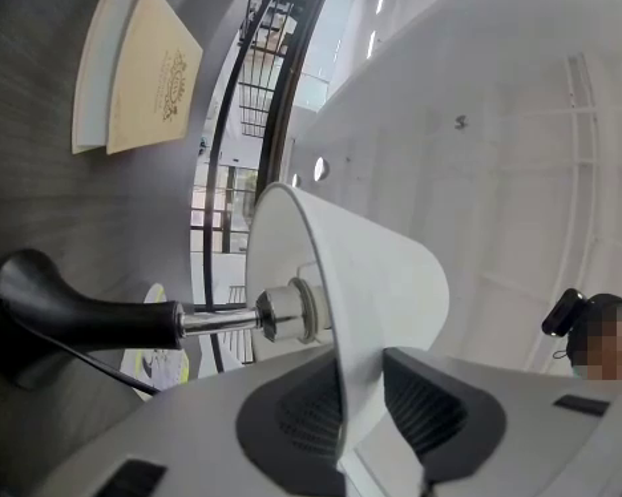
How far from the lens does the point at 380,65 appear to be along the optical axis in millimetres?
2819

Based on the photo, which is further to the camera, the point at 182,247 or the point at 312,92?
the point at 312,92

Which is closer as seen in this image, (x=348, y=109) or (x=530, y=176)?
(x=530, y=176)

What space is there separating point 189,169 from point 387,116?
3552 millimetres

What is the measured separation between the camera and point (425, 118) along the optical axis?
2288mm

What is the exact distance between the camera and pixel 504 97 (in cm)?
130.2

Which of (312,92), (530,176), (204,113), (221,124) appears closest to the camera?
(204,113)

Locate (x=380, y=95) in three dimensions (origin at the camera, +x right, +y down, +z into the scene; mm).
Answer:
(1149, -2837, 2982)

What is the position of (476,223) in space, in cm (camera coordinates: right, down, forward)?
(194.8, -30.5, 187.2)

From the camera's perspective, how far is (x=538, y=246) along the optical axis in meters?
1.20

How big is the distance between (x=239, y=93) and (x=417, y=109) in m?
4.23

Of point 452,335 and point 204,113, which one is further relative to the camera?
point 452,335

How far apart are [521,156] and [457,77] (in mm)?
1419

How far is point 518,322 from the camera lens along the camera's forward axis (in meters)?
1.35

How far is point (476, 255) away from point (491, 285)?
1.303 ft

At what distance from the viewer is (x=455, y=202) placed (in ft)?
6.94

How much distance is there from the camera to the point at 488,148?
1.61 metres

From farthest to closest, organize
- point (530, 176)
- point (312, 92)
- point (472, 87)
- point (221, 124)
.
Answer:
point (312, 92), point (472, 87), point (530, 176), point (221, 124)

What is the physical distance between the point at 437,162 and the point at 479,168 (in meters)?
0.61

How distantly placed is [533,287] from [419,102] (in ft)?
9.62

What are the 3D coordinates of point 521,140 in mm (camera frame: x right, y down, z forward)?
(2194, -1219, 1261)

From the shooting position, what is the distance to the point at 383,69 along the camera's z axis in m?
2.78

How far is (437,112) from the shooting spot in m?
2.10
